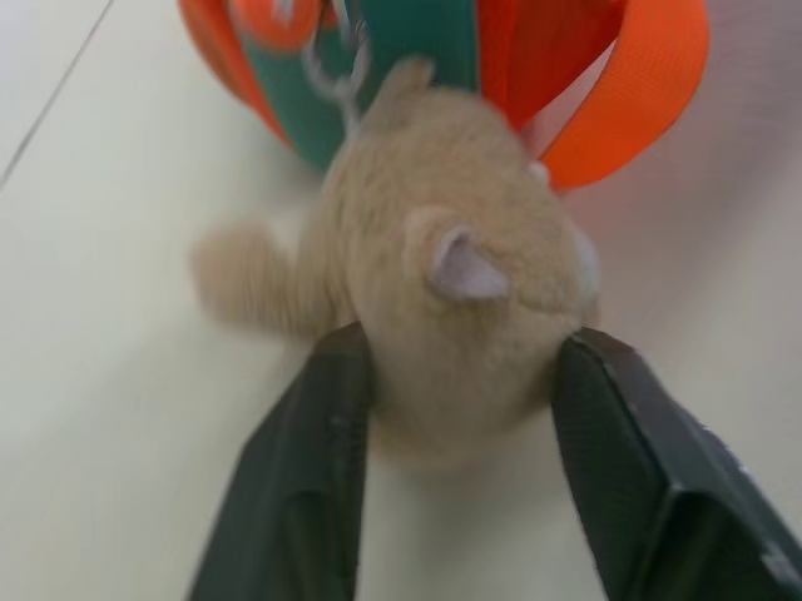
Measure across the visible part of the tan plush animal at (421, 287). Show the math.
True span: about 6.1 cm
Edge pixels: (325, 180), (532, 411)
Span in the image = sqrt((532 - 325)^2 + (411 - 180)^2) = 310 px
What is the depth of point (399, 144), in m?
0.09
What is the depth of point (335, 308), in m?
0.10
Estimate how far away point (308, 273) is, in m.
0.10
